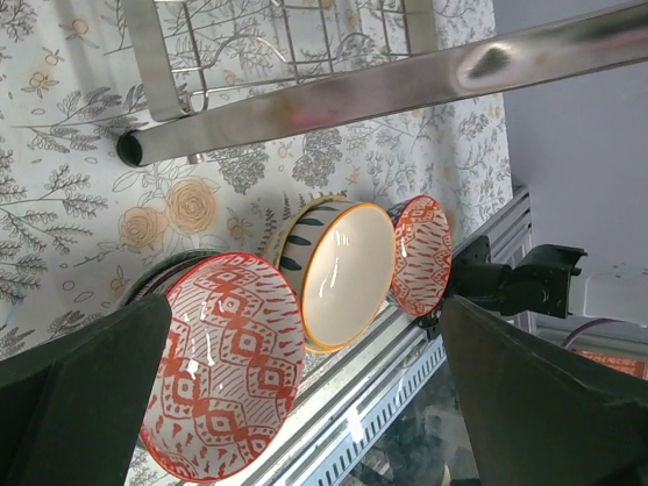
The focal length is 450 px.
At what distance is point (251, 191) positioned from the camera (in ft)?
1.170

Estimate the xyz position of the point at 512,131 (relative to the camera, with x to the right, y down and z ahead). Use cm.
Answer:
(33.7, -19.9, 80.8)

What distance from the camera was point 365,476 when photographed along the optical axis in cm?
48.8

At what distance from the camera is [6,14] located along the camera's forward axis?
0.752 feet

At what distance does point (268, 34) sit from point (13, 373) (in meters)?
0.345

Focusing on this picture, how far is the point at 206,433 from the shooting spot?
0.259m

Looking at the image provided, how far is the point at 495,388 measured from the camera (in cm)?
10.7

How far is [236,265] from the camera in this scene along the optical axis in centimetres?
25.0

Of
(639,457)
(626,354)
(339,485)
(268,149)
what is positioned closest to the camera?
(639,457)

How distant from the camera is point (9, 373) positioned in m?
0.076

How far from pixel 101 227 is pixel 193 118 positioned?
99 millimetres

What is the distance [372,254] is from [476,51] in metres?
0.224

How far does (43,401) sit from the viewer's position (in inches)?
3.11

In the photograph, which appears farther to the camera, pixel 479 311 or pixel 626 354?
pixel 626 354

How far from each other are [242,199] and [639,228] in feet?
2.357

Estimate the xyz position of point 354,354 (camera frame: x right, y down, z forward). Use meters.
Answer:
(0.031, 0.114, 0.466)

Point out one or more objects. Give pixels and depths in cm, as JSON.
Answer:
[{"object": "red-white bowl", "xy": [225, 361], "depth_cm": 28.9}]

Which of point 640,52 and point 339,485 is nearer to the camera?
point 640,52
